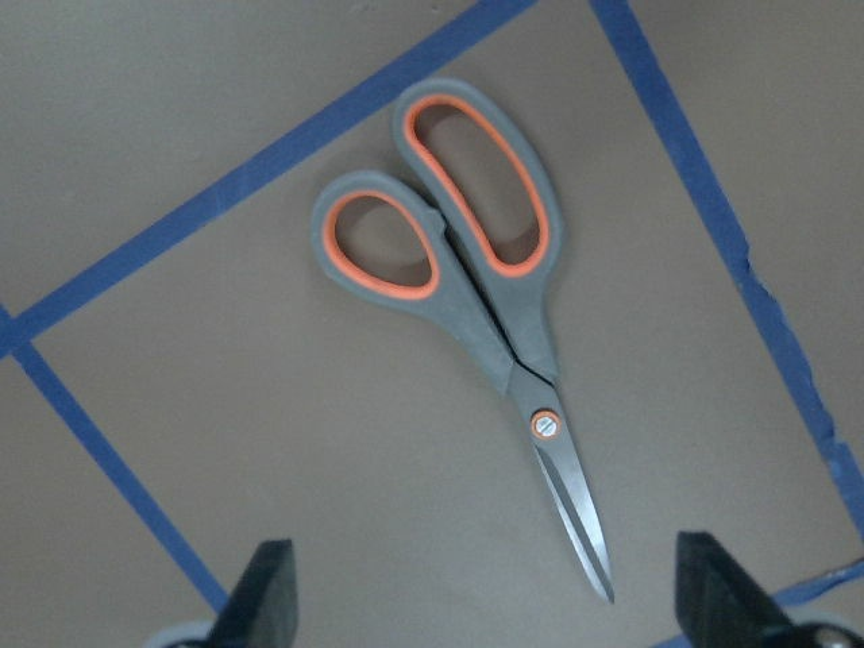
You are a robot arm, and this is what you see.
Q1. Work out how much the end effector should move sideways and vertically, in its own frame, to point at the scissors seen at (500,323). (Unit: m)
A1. 0.010 right / 0.053 up

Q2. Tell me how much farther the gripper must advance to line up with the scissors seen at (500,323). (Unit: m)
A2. 0.060

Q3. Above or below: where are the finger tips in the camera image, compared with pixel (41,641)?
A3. Above

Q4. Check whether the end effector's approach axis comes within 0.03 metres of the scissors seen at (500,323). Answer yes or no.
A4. No

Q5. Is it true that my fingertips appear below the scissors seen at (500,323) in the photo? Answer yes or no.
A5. Yes

